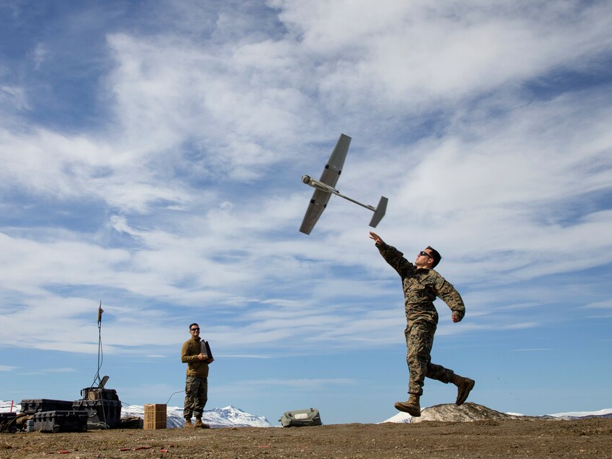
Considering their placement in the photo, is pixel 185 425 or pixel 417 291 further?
pixel 185 425

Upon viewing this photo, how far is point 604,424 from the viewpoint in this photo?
968cm

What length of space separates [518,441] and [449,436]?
1.37m

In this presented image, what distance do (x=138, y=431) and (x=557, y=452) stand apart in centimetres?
991

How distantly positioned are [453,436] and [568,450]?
2277 millimetres

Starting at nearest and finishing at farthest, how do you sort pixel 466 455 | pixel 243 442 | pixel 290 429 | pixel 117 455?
pixel 466 455
pixel 117 455
pixel 243 442
pixel 290 429

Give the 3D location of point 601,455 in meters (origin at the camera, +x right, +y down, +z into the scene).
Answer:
(3.20, 2.45, 6.02)

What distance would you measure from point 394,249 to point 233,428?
651 cm

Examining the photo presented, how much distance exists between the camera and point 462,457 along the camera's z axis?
239 inches

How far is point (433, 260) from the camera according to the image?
392 inches

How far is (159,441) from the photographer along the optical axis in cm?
918

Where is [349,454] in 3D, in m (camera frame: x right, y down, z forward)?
(0.53, 2.73, 6.68)

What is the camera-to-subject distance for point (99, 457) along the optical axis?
7.27 meters

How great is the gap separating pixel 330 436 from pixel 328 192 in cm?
1712

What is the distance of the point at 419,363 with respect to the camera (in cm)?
924

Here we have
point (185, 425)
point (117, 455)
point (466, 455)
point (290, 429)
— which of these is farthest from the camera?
point (185, 425)

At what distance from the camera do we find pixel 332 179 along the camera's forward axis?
1015 inches

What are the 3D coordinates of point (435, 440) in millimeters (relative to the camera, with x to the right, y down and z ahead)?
(1860, 3039, 7946)

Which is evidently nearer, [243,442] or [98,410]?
[243,442]

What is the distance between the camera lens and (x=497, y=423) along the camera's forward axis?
1095cm

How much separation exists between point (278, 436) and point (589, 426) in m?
5.29

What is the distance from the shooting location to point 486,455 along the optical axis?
616cm

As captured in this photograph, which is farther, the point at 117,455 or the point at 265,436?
the point at 265,436
